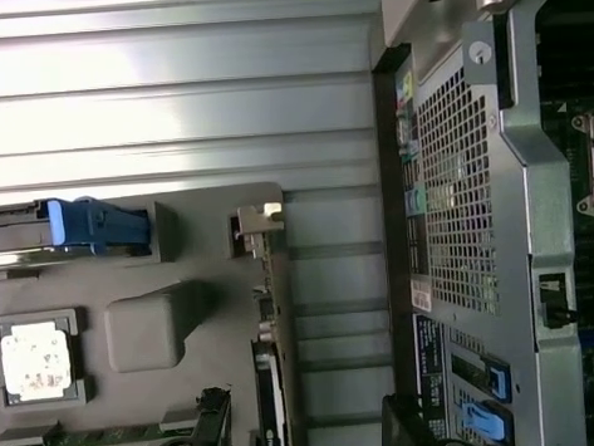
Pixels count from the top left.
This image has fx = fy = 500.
The estimated depth of the gpu @ [271, 392] from the camera is 25.9 cm.
A string stretched from the spot at [98, 128] to the gpu @ [271, 392] would measure 21.7 cm.
The distance from the spot at [132, 293] to the spot at [87, 1] is 20.4 cm.
Seen from the camera, the spot at [224, 67] lies at a depth of 34.9 cm.
The Euclidean distance from the spot at [587, 79] to the spot at [224, 67] measures 24.3 cm.
